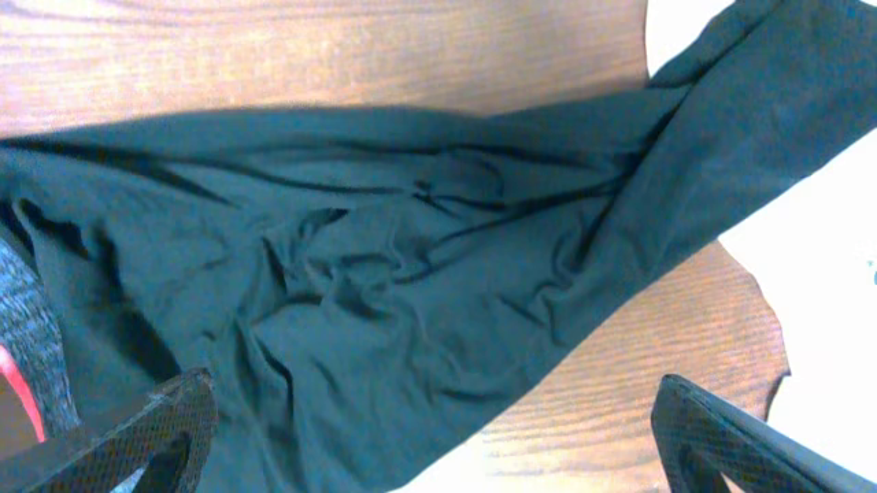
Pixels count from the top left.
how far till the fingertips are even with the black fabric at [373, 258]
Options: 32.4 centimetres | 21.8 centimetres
21.8 centimetres
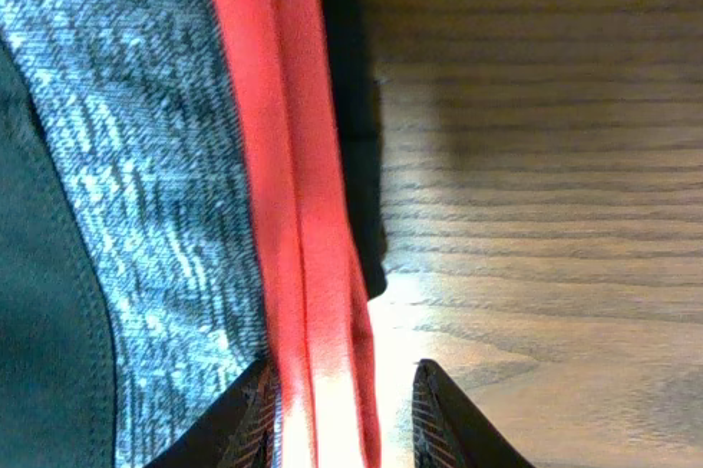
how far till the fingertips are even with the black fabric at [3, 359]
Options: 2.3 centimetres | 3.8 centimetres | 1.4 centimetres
3.8 centimetres
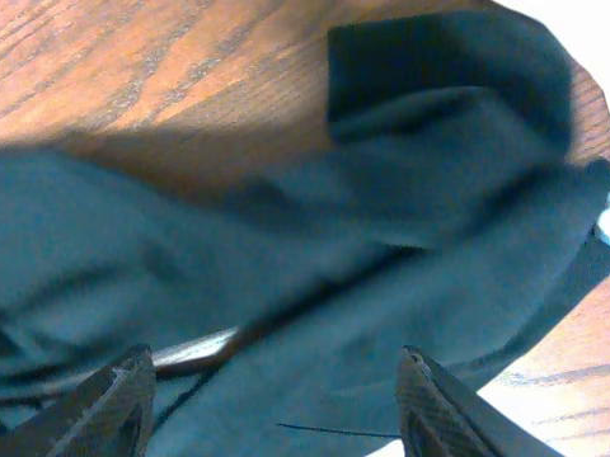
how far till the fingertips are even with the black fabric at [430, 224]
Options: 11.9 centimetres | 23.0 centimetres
11.9 centimetres
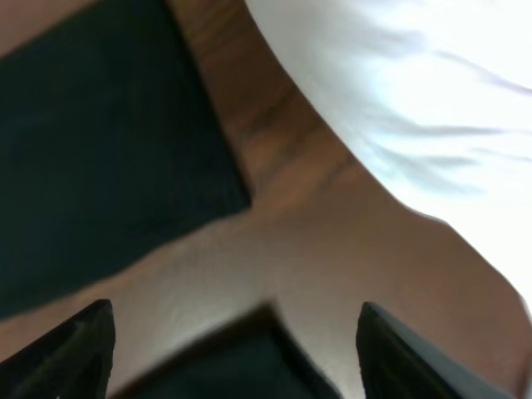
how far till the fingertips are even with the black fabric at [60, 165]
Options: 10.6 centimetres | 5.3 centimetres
10.6 centimetres
